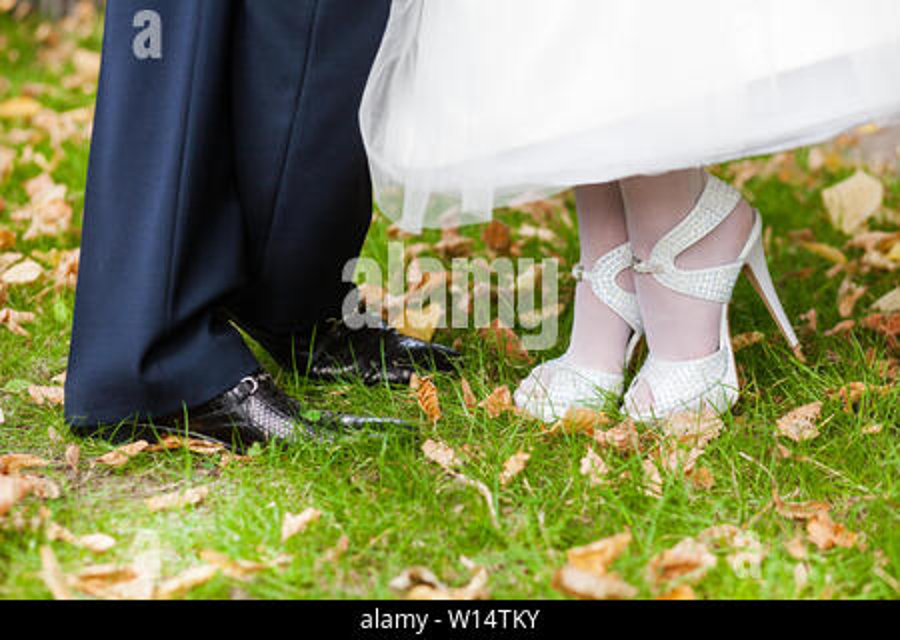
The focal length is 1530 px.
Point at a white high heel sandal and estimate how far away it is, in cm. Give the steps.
Pixel: (713, 289)
Edges: (683, 411), (731, 187)
Span in the image = √((731 − 683)² + (411 − 187)²) = 229 px
Physical span ≈ 19.6 cm
Distance = focal length × physical span ÷ span in the image = 1530 × 19.6 ÷ 229 = 131.0 cm
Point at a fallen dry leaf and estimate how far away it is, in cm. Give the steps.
Pixel: (437, 589)
Edges: (389, 585), (487, 587)
Span in the image = √((487 − 389)² + (587 − 585)²) = 98 px
Physical span ≈ 6.9 cm
Distance = focal length × physical span ÷ span in the image = 1530 × 6.9 ÷ 98 = 107.7 cm
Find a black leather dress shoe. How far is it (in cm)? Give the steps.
Pixel: (249, 421)
Edges: (73, 429), (409, 425)
Span in the image = √((409 − 73)² + (429 − 425)²) = 336 px
Physical span ≈ 28.1 cm
Distance = focal length × physical span ÷ span in the image = 1530 × 28.1 ÷ 336 = 128.0 cm
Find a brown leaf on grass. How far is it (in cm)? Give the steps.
Pixel: (593, 585)
Edges: (555, 579), (637, 593)
Span in the image = √((637 − 555)² + (593 − 579)²) = 83 px
Physical span ≈ 5.7 cm
Distance = focal length × physical span ÷ span in the image = 1530 × 5.7 ÷ 83 = 105.1 cm
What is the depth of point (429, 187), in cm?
126.1
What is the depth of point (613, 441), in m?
1.253
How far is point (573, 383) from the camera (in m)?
1.356
